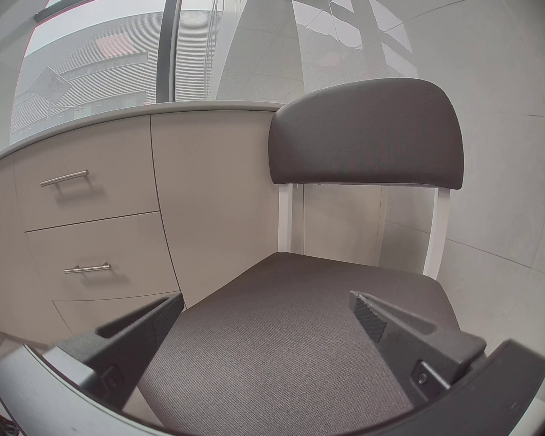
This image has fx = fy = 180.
Q1. If I'm looking through this camera, how far away is pixel (242, 354)?
A1. The camera is 6.2in from pixel (242, 354).

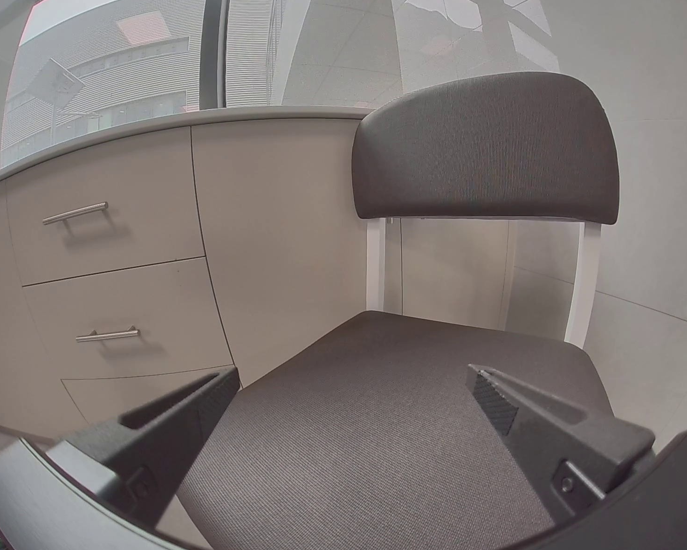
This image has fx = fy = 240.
Q2. If I'm looking through this camera, how far away is pixel (527, 147)?
A2. The camera is 8.9in from pixel (527, 147).

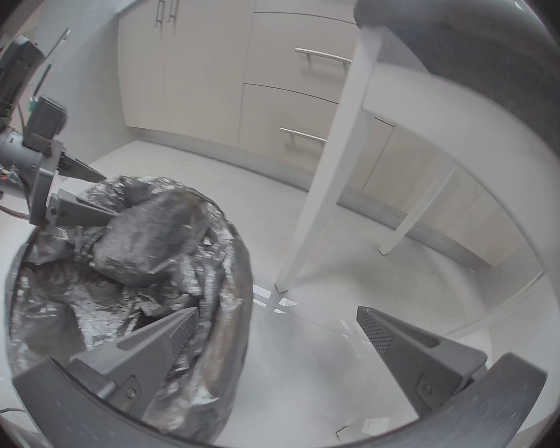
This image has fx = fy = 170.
Q3. If I'm looking through this camera, how far away is pixel (294, 211)?
A3. The camera is 21.9in from pixel (294, 211).

